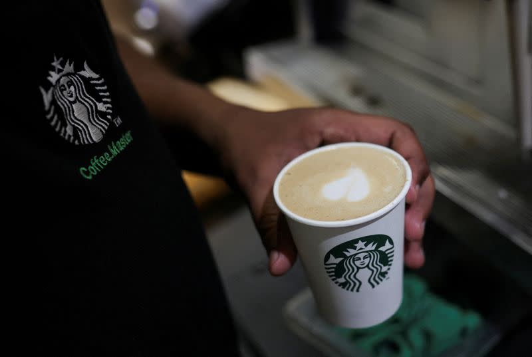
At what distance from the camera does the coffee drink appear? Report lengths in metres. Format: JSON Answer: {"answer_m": 0.445}
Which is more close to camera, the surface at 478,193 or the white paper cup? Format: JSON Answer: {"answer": "white paper cup"}
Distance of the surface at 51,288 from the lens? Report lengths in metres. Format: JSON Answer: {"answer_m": 0.434}
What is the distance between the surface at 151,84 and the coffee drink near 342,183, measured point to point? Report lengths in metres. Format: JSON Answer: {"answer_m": 0.217}
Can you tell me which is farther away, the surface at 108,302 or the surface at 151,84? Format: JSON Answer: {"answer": "surface at 151,84"}
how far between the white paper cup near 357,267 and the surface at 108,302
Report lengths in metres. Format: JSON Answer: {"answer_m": 0.152}
